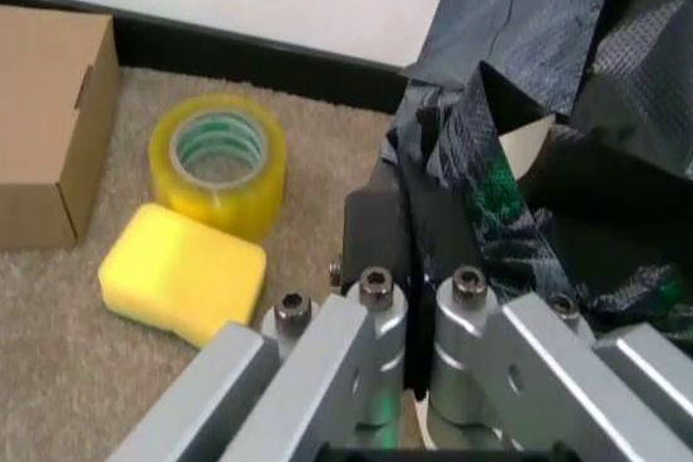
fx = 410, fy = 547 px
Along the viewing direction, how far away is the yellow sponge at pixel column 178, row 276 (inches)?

12.3 inches

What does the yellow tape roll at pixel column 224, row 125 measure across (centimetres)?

12.4 centimetres

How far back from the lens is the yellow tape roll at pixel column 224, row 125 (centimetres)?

40.6 centimetres

